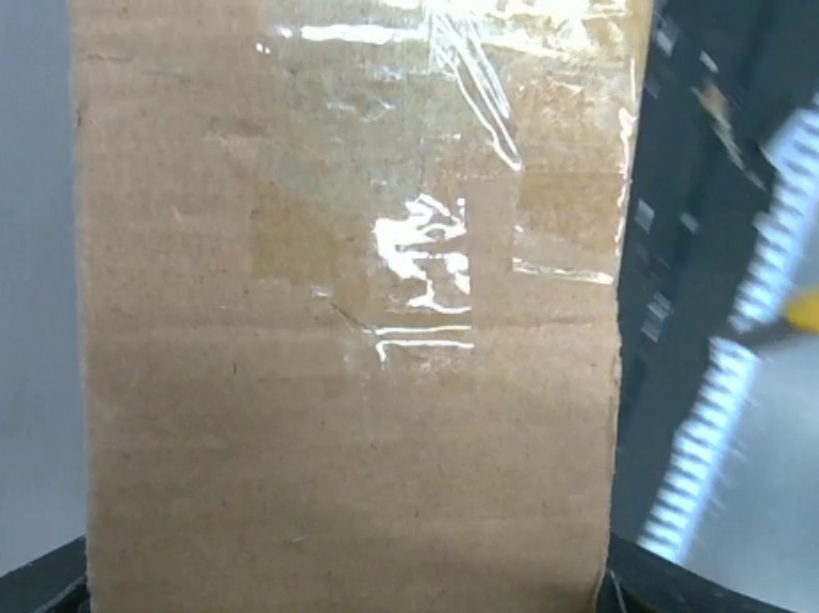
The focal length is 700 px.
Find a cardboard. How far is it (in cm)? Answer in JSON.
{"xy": [353, 172], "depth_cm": 7.0}
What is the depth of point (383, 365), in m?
0.074
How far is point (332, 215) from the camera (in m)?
0.071
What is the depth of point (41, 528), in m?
0.392
